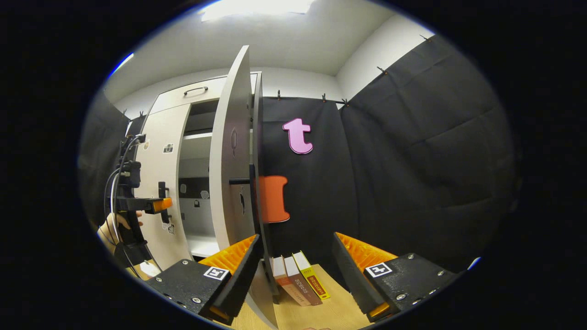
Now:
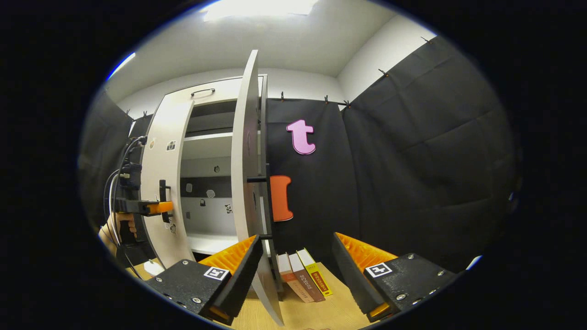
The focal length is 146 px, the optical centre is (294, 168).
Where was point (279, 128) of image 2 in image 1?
[276, 127]
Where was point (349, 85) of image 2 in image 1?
[347, 84]
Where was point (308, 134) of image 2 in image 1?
[305, 133]
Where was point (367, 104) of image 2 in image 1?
[366, 102]
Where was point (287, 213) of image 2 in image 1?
[283, 214]
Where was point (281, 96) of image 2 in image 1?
[278, 94]
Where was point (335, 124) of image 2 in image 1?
[332, 123]
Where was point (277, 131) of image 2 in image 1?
[273, 130]
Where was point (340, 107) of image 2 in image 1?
[338, 106]
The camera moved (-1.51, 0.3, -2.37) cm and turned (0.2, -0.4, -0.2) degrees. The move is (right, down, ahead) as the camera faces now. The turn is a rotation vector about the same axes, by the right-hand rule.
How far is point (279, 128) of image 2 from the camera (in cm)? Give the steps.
Same point in image 1: (276, 127)
Lens distortion: too large to triangulate
Depth by eye ≈ 100.6 cm
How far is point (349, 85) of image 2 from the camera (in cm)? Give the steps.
Same point in image 1: (347, 84)
Lens distortion: too large to triangulate
Depth by eye ≈ 171.9 cm
